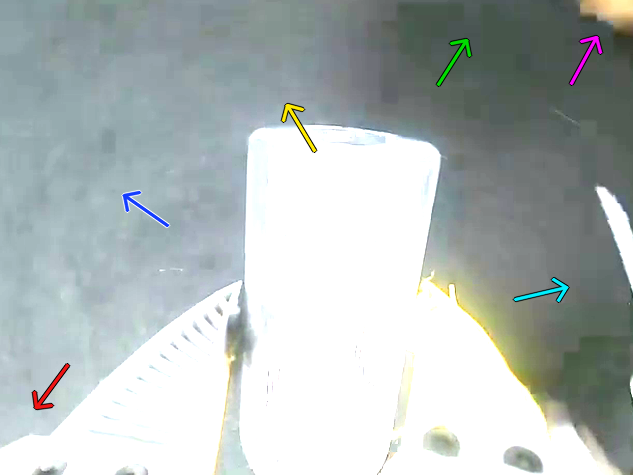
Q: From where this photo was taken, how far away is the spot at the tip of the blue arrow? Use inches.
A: 7.9
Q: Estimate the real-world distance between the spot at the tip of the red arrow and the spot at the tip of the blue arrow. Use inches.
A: 5.1
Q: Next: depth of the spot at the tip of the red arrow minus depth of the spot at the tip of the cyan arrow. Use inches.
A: 1.3
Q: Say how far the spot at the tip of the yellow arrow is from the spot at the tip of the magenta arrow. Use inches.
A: 4.7
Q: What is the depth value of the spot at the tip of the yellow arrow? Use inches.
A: 7.4
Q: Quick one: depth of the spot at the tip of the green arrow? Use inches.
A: 7.1
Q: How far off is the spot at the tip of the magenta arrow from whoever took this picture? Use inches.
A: 7.0
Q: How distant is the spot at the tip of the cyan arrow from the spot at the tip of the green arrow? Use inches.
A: 4.4
